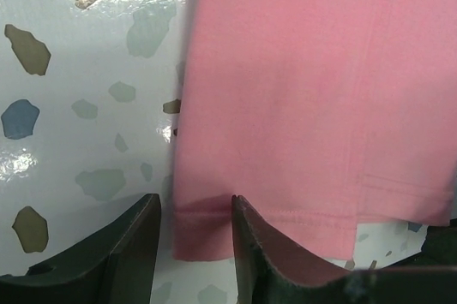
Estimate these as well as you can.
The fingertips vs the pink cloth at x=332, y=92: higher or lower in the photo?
The fingertips are lower in the photo.

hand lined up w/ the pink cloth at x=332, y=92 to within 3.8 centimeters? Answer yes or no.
no

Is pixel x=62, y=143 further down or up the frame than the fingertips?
Pixel x=62, y=143 is further up in the frame.

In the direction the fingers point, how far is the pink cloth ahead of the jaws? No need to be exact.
Close to 5 centimeters.

